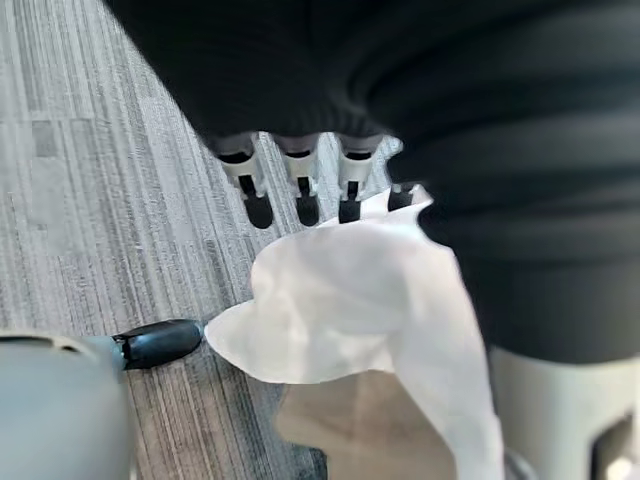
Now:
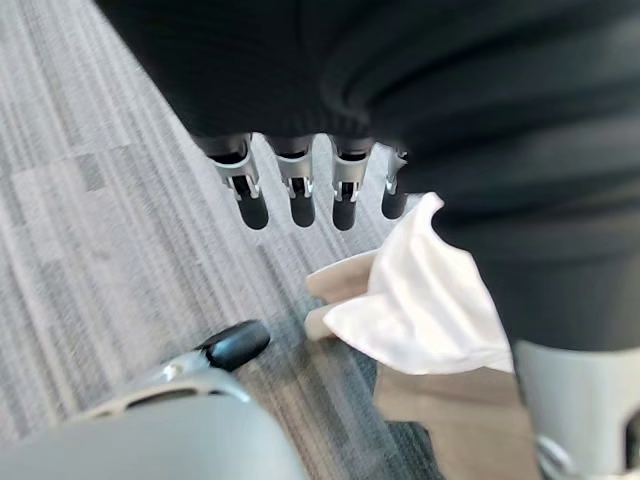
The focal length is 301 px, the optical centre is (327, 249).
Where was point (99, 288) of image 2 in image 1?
[27, 257]
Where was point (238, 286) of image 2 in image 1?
[178, 279]
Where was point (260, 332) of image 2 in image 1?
[191, 332]
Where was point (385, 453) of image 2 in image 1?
[301, 472]
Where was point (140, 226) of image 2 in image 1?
[85, 201]
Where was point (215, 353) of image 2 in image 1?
[134, 345]
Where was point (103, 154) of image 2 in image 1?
[62, 123]
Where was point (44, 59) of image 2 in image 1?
[24, 21]
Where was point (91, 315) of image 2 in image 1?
[12, 284]
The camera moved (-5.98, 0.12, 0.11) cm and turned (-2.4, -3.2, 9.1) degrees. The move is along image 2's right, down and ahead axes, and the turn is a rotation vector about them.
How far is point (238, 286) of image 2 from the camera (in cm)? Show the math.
Match in image 1: (178, 279)
Lens distortion: small
With the camera's turn undone = (178, 279) rotated by (2.4, 3.2, -9.1) degrees = (204, 287)
Parallax in x = 204 − 238 = -34 px
Pixels from centre = 204 − 327 = -123 px
Depth = (focal length × move right − pixels from centre × move ahead) ÷ parallax = (301 × (-5.98) − (-123) × 0.11) ÷ (-34) = (-1799.98 − (-13.53)) ÷ (-34) = -1786.45 ÷ (-34) = 52.5 cm
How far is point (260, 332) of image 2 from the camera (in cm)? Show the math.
Match in image 1: (191, 332)
Lens distortion: small
With the camera's turn undone = (191, 332) rotated by (2.4, 3.2, -9.1) degrees = (225, 335)
Parallax in x = 225 − 260 = -35 px
Pixels from centre = 225 − 327 = -102 px
Depth = (focal length × move right − pixels from centre × move ahead) ÷ parallax = (301 × (-5.98) − (-102) × 0.11) ÷ (-35) = (-1799.98 − (-11.22)) ÷ (-35) = -1788.76 ÷ (-35) = 51.1 cm
